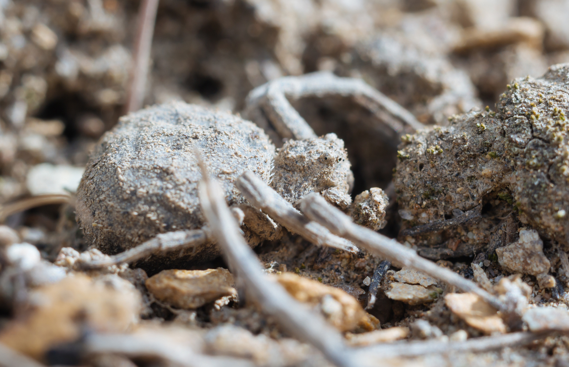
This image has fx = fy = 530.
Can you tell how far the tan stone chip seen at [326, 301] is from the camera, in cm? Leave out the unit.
2.0

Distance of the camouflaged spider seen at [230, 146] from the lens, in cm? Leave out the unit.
2.4

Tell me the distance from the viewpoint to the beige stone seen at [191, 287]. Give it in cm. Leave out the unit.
2.2

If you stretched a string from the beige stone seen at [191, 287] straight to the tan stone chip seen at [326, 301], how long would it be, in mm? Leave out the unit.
6

